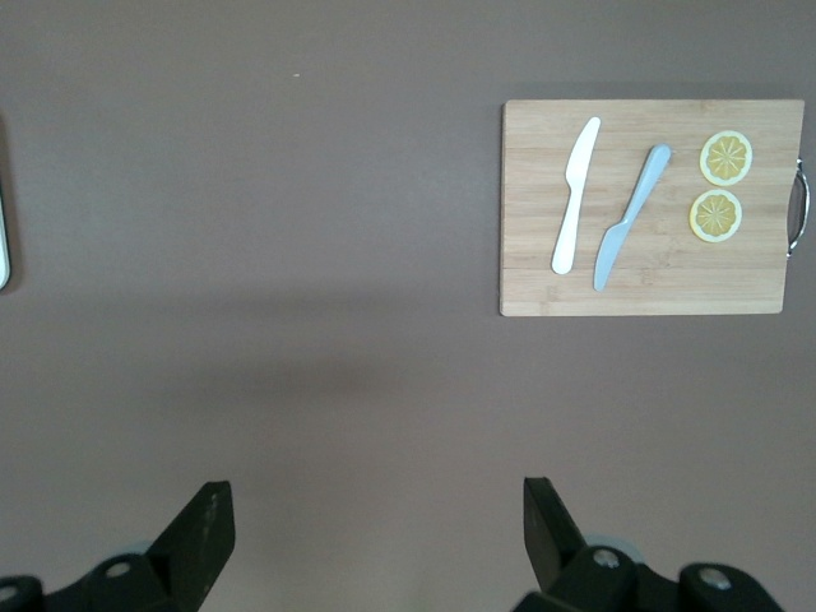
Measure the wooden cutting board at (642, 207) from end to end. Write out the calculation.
Physical size ≈ 32.1 cm
Edge pixels: (502, 207), (787, 207)
Size in pixels = 787 − 502 = 285 px
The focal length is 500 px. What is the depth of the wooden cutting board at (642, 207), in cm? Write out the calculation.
Distance from the camera = focal length × physical size ÷ size in pixels = 500 × 32.1 ÷ 285 = 56.3 cm
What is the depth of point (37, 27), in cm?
53.1
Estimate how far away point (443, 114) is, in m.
0.55
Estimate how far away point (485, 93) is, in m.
0.55
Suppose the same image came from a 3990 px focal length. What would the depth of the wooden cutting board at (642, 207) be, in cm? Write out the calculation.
Distance from the camera = focal length × physical size ÷ size in pixels = 3990 × 32.1 ÷ 285 = 449.4 cm
